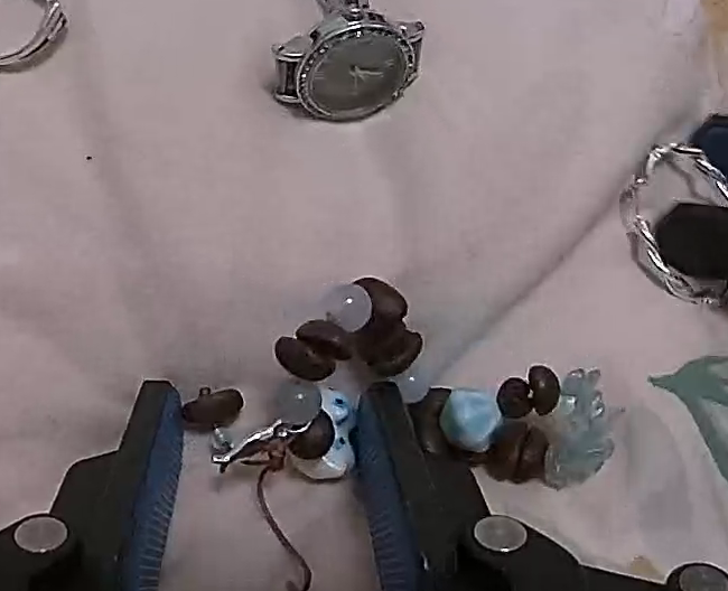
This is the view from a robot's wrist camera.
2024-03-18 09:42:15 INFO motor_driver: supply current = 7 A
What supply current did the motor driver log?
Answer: 7 A
how far is the spot at <606, 368> from the watch at <341, 45> in real life
Measure in inches. Number only.
Answer: 2.8
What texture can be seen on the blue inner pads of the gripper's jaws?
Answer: Fine ridges
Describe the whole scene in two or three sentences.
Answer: Several pieces of jewellery lie on a pale pinkish cloth, including a watch, a beaded piece with brown and light blue beads, and silvery twisted rings of metal. A dark gripper with two blue-lined jaws reaches in from the bottom, around part of the beaded piece.
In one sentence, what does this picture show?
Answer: A gripper is reaching toward a beaded piece of jewellery on a light cloth, with other accessories lying nearby.
Camera-to-spot at <606, 368> range? Measure in inches. Number only.
Answer: 4.4
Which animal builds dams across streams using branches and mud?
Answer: The beaver builds dams across streams.
